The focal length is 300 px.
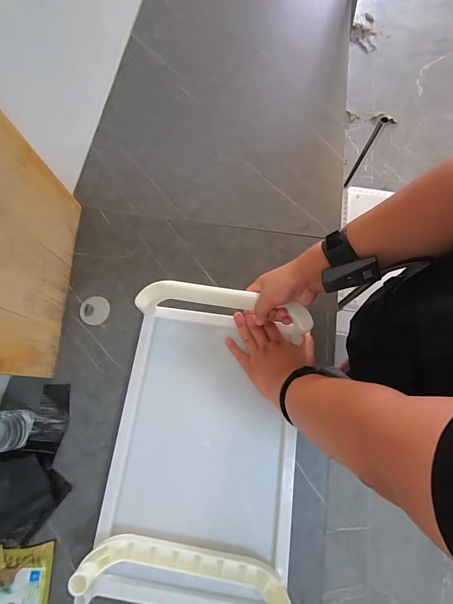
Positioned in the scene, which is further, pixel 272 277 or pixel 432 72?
pixel 432 72

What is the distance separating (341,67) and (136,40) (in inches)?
20.93

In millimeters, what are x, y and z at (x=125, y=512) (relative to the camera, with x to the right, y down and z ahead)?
(-157, 328, 474)

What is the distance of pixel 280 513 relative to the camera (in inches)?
19.39

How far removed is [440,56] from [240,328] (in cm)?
211.4

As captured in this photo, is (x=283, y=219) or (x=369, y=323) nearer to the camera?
(x=369, y=323)

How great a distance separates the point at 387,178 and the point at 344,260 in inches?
52.67

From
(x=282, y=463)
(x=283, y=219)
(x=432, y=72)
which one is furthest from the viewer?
(x=432, y=72)

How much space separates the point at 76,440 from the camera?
53.7 cm

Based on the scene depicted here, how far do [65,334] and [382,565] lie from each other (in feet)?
4.100

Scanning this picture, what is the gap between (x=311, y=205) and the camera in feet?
2.172

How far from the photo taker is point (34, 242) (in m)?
0.510

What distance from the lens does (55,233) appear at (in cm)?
56.6

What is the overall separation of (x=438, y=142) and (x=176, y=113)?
57.95 inches

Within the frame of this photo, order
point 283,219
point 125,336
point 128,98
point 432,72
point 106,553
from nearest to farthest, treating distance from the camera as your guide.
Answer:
point 106,553 → point 125,336 → point 283,219 → point 128,98 → point 432,72

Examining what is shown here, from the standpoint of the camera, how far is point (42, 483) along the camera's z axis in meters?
0.502

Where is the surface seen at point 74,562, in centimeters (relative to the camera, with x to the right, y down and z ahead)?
(-23.8, 40.8, 47.6)

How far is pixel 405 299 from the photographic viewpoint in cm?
42.0

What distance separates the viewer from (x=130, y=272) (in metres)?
0.623

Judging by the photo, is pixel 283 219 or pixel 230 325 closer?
pixel 230 325

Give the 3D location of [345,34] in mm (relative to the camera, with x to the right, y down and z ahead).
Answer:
(326, -733, 834)

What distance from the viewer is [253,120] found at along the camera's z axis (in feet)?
2.373

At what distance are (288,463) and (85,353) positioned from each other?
0.422 metres
